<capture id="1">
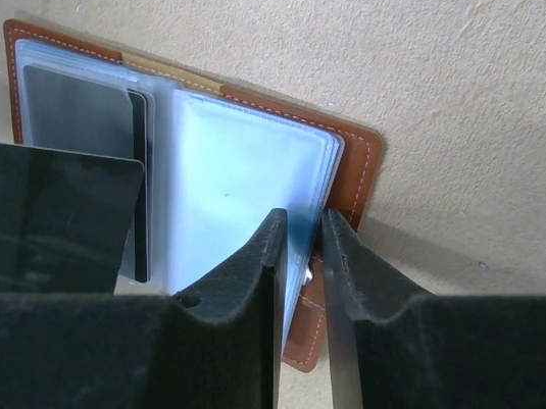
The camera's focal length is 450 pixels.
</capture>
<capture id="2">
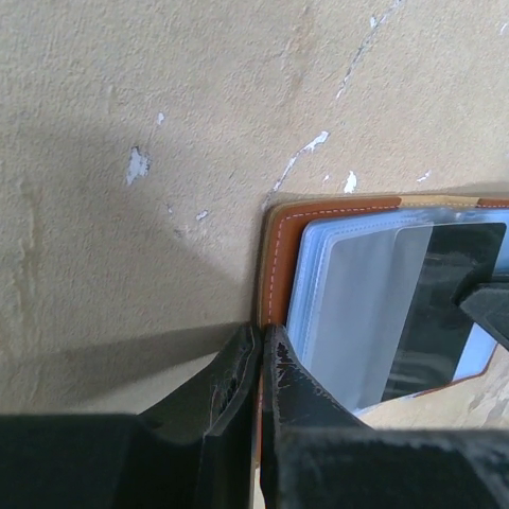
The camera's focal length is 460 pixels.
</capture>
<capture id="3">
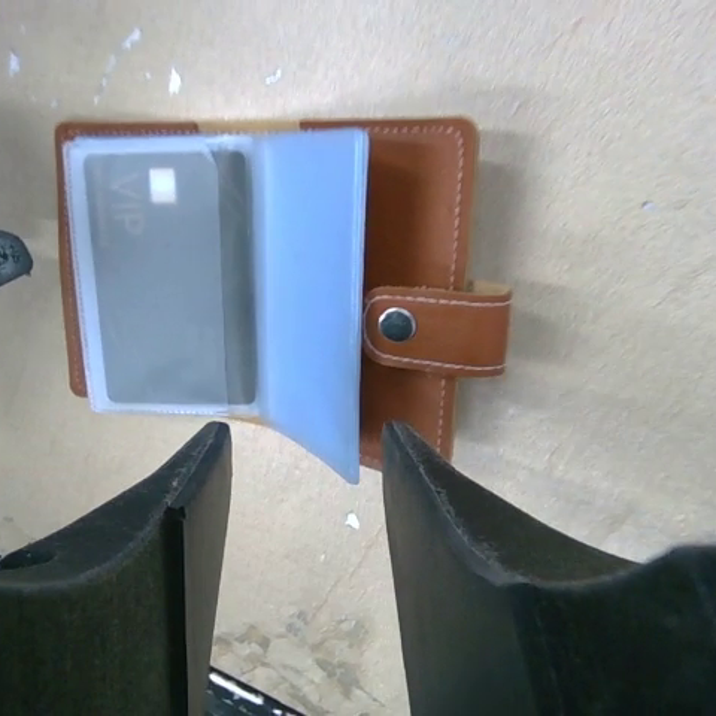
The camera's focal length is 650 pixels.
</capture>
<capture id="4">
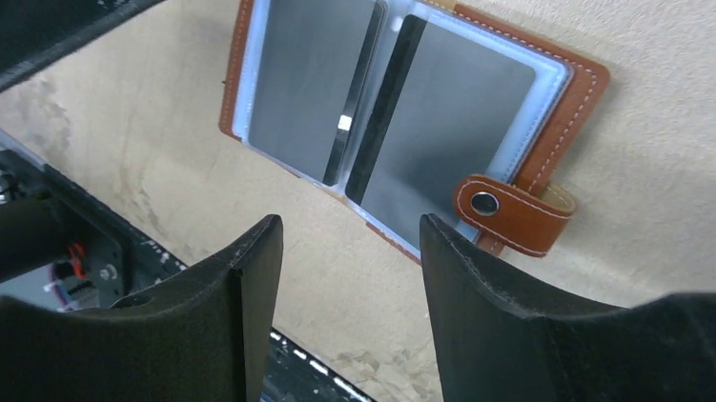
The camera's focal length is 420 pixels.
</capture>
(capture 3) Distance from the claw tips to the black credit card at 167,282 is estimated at 9.9 cm.
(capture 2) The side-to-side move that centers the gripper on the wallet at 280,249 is 0.6 cm to the right.
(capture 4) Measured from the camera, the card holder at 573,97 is 13.3 cm away.
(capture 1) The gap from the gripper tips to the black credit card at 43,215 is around 8.8 cm.
